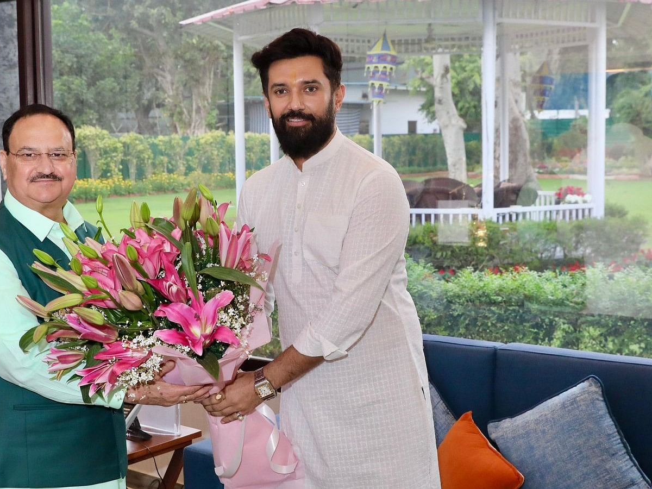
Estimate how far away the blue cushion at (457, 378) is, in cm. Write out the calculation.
Opposite edges: (483, 340), (484, 432)
Actual size ≈ 31.0 cm
Size in pixels = √((484 - 483)² + (432 - 340)²) = 92 px
Focal length ≈ 850 px
Distance from the camera = focal length · actual size / size in pixels = 850 · 31.0 / 92 = 286.4 cm
